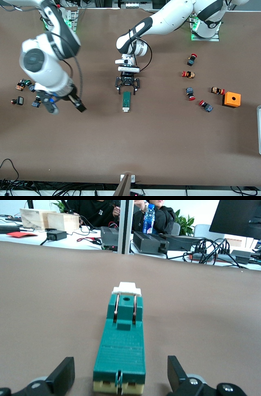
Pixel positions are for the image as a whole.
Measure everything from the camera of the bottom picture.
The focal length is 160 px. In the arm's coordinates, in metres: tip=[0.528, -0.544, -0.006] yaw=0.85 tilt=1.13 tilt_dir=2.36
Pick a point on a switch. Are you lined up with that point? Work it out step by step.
Switch: at (122, 339)
Spot straight below the gripper: (121, 359)
Offset right in the picture ≈ -0.002 m
Offset up in the picture ≈ 0.002 m
Picture right, in the arm's axes = (cos(yaw), sin(yaw)) = (cos(0.85), sin(0.85)) = (0.660, 0.751)
Picture up, in the arm's axes = (-sin(yaw), cos(yaw)) = (-0.751, 0.660)
Move = offset right × picture right + offset up × picture up = -0.002 × (0.660, 0.751) + 0.002 × (-0.751, 0.660) = (-0.003, 0.000) m
New position = tip + move = (0.528, -0.544) + (-0.003, 0.000) = (0.525, -0.544) m
Distance to move = √((-0.003)² + 0.000²) = 0.003 m
Lined up (within 0.02 m)? 0.003 < 0.02, so yes
